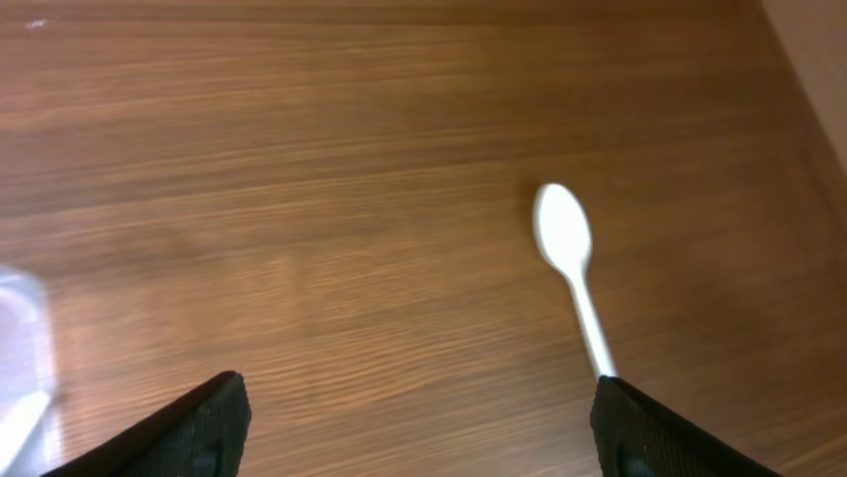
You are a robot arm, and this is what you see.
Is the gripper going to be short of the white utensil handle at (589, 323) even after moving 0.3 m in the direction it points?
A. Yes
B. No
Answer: B. No
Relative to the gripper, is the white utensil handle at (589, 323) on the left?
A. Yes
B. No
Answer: B. No
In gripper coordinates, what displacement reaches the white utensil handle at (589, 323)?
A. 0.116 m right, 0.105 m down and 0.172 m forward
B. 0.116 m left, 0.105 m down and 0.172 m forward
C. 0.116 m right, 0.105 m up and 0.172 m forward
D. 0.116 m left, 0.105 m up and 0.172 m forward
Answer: A. 0.116 m right, 0.105 m down and 0.172 m forward
